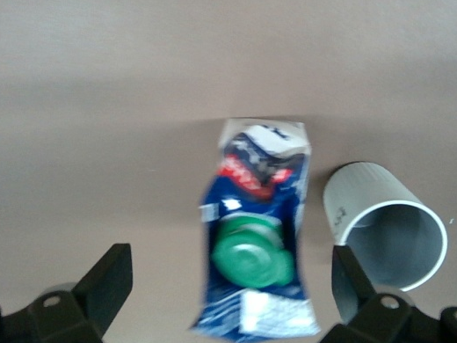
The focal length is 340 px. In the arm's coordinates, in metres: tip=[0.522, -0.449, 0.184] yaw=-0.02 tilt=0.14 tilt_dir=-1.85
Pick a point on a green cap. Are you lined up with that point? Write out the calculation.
Green cap: pixel (252, 251)
Where the gripper would land: (231, 265)
Offset right in the image ~ 0.011 m
Offset up in the image ~ 0.011 m
Image right, in the arm's axes = (cos(yaw), sin(yaw)) = (cos(-0.02), sin(-0.02)) = (1.000, -0.020)
Image up, in the arm's axes = (-sin(yaw), cos(yaw)) = (0.020, 1.000)
Move = offset right * image right + offset up * image up = 0.011 * (1.000, -0.020) + 0.011 * (0.020, 1.000) = (0.011, 0.011) m
Goal = tip + move = (0.522, -0.449) + (0.011, 0.011) = (0.533, -0.438) m
Length of the move = sqrt(0.011**2 + 0.011**2) = 0.016 m
Lined up (within 0.02 m)? 0.016 < 0.02, so yes
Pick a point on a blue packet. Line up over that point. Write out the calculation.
Blue packet: pixel (257, 230)
Where the gripper would land: (231, 265)
Offset right in the image ~ 0.014 m
Offset up in the image ~ 0.019 m
Image right, in the arm's axes = (cos(yaw), sin(yaw)) = (cos(-0.02), sin(-0.02)) = (1.000, -0.020)
Image up, in the arm's axes = (-sin(yaw), cos(yaw)) = (0.020, 1.000)
Move = offset right * image right + offset up * image up = 0.014 * (1.000, -0.020) + 0.019 * (0.020, 1.000) = (0.014, 0.019) m
Goal = tip + move = (0.522, -0.449) + (0.014, 0.019) = (0.536, -0.430) m
Length of the move = sqrt(0.014**2 + 0.019**2) = 0.024 m
Lined up to begin with (within 0.02 m)? 0.024 >= 0.02, so no
